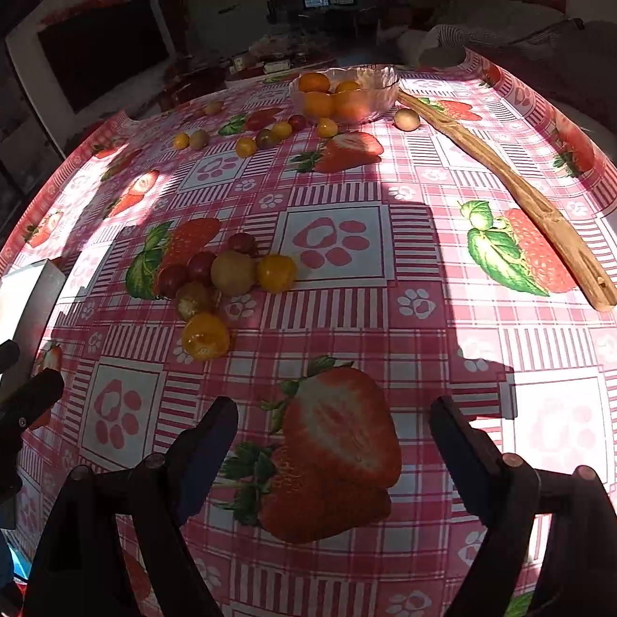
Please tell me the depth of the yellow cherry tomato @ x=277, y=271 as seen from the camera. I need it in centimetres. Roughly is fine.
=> ~15 centimetres
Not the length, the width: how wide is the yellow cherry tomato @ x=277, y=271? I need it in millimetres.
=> ~21 millimetres
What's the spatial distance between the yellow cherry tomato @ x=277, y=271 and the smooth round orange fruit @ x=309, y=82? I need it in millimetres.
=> ~261 millimetres
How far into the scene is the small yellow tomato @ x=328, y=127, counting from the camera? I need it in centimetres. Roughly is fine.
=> ~23 centimetres
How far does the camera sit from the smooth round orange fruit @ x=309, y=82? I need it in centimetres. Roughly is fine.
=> ~24 centimetres
